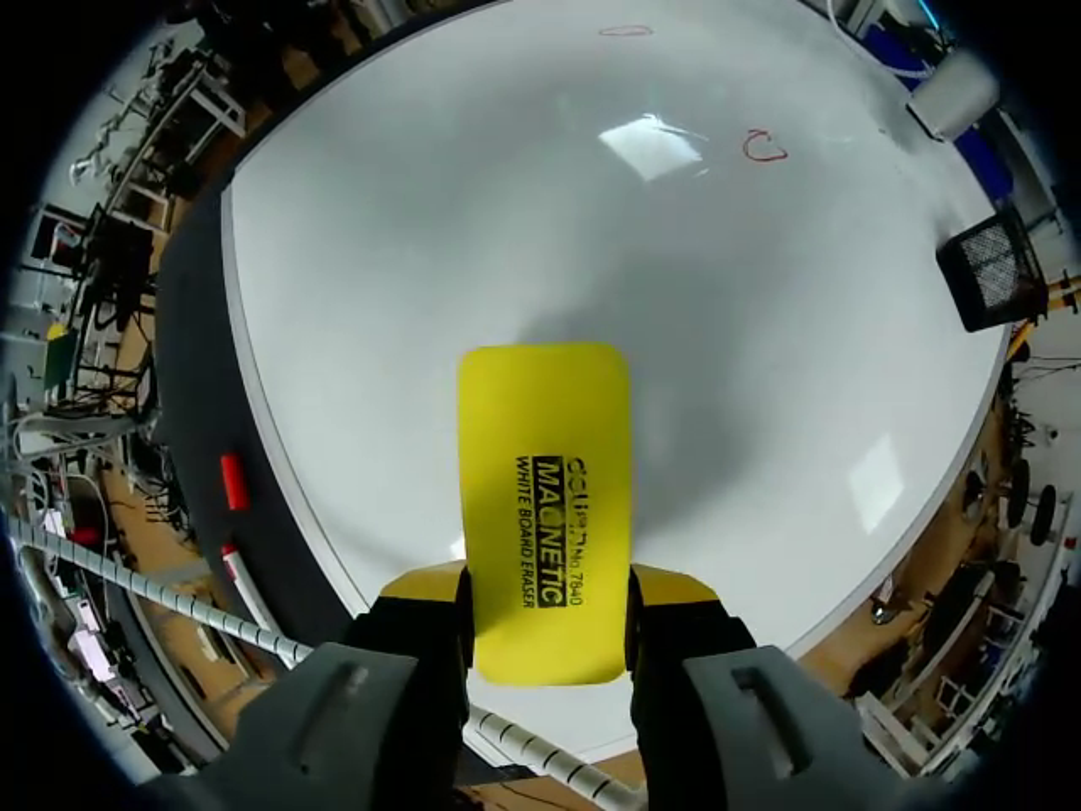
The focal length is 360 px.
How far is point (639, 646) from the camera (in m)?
0.07
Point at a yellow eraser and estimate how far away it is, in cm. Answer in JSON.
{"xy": [543, 409], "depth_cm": 8.9}
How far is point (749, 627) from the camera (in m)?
0.14
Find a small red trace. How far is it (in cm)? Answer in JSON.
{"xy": [760, 147], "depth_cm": 14.5}
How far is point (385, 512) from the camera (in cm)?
15.8
